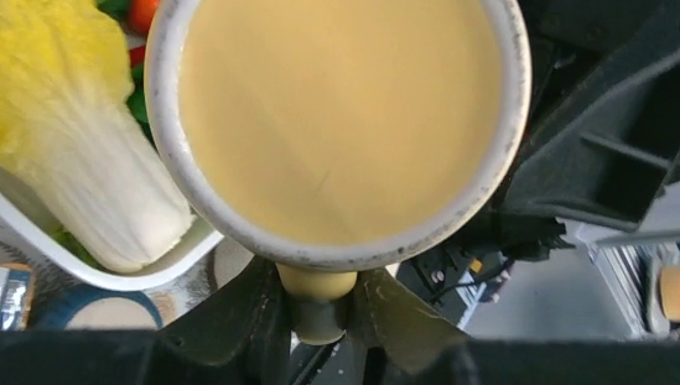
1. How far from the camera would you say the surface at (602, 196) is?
about 0.174 m
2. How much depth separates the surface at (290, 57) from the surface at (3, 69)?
about 0.211 m
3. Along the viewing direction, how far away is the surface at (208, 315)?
about 0.085 m
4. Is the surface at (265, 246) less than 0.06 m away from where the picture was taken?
no
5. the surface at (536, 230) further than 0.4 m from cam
yes
